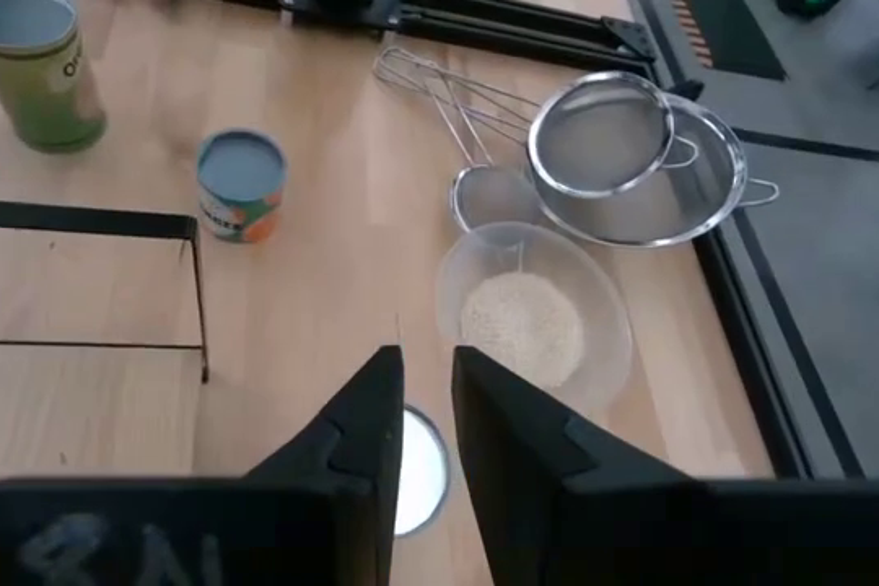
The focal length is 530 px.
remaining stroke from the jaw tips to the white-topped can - 119 mm.
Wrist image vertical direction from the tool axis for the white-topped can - Down.
